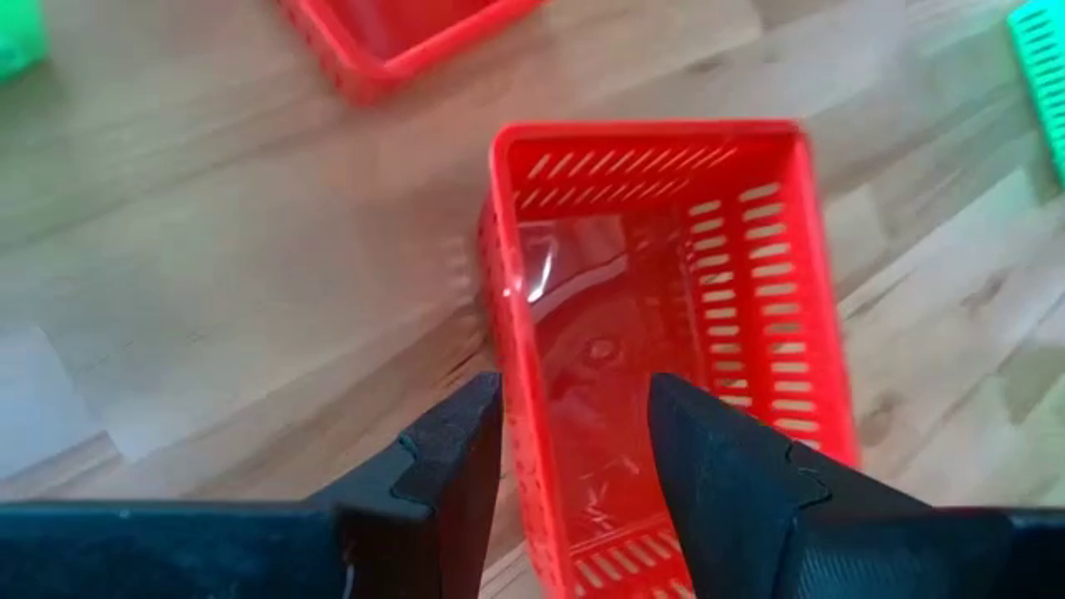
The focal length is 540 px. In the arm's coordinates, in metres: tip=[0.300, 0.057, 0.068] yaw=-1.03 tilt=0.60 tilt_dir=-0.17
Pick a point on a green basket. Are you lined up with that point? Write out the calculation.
Green basket: at (27, 40)
Going straight down, the gripper lands at: (528, 389)
Offset right in the image: about -0.121 m
Offset up in the image: about 0.089 m
Image right, in the arm's axes = (cos(yaw), sin(yaw)) = (cos(-1.03), sin(-1.03)) = (0.515, -0.857)
Image up, in the arm's axes = (-sin(yaw), cos(yaw)) = (0.857, 0.515)
Move = offset right * image right + offset up * image up = -0.121 * (0.515, -0.857) + 0.089 * (0.857, 0.515) = (0.014, 0.150) m
Target = tip + move = (0.300, 0.057) + (0.014, 0.150) = (0.314, 0.207) m
Length of the move = sqrt(0.014^2 + 0.150^2) = 0.151 m
Lined up (within 0.02 m)? 0.151 >= 0.02, so no
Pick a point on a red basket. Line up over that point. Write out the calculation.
Red basket: at (656, 272)
Going straight down, the gripper lands at: (528, 389)
Offset right in the image: about 0.075 m
Offset up in the image: about 0.041 m
Image right, in the arm's axes = (cos(yaw), sin(yaw)) = (cos(-1.03), sin(-1.03)) = (0.515, -0.857)
Image up, in the arm's axes = (-sin(yaw), cos(yaw)) = (0.857, 0.515)
Move = offset right * image right + offset up * image up = 0.075 * (0.515, -0.857) + 0.041 * (0.857, 0.515) = (0.074, -0.043) m
Target = tip + move = (0.300, 0.057) + (0.074, -0.043) = (0.374, 0.014) m
Length of the move = sqrt(0.074^2 + (-0.043)^2) = 0.086 m
Lined up to begin with (within 0.02 m)? 0.086 >= 0.02, so no
